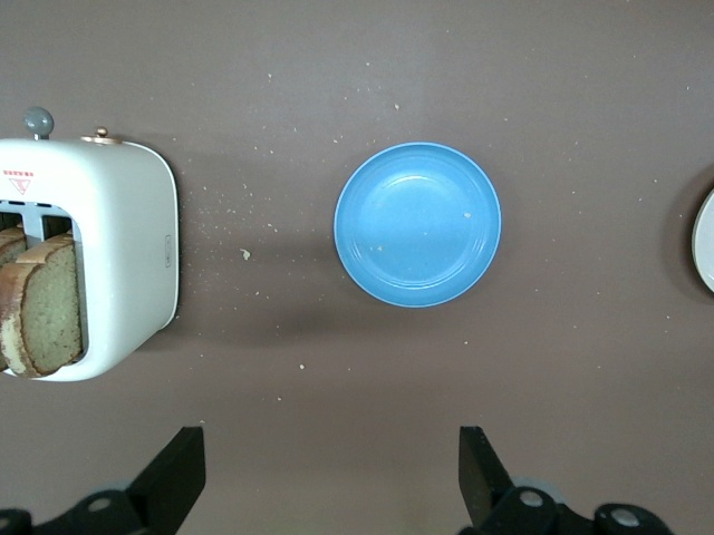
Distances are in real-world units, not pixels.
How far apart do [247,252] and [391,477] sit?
1.270 ft

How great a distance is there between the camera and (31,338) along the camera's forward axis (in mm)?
329

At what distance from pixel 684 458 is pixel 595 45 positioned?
1.953ft

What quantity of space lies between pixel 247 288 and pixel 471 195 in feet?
0.99

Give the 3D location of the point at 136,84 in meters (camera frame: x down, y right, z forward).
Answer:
(-0.214, -0.254, 0.486)

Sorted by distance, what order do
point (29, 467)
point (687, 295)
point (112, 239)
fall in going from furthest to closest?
point (29, 467) → point (687, 295) → point (112, 239)

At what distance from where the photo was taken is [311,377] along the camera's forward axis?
58.7 cm

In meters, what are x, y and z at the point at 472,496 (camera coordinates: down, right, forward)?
(0.069, 0.034, 0.132)

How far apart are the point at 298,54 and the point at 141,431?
1.771ft

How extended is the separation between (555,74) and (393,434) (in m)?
0.51

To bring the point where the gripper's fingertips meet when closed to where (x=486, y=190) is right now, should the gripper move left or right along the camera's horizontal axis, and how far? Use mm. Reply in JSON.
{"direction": "right", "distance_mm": 159}

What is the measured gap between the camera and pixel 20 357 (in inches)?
12.80

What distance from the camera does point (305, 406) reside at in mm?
598

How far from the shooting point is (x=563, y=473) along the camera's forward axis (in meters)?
0.64

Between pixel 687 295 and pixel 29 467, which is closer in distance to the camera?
pixel 687 295

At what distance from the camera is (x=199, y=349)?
572 millimetres

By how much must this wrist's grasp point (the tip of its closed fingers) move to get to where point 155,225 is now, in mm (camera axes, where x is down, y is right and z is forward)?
(-112, -207, 291)

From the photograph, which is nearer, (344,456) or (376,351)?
(376,351)

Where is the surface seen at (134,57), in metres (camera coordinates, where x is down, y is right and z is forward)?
(-0.241, -0.253, 0.479)

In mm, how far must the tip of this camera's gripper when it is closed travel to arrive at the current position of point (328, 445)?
488

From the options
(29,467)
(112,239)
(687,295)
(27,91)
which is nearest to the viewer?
(112,239)

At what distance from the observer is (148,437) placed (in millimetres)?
604

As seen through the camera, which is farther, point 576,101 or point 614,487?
point 614,487

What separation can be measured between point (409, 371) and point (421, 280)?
0.434 feet

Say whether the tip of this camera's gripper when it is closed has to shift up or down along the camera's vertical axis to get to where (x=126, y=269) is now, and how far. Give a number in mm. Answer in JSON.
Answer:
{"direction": "up", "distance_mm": 65}

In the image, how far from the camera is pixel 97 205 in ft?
1.21

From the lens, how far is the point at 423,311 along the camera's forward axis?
567 millimetres
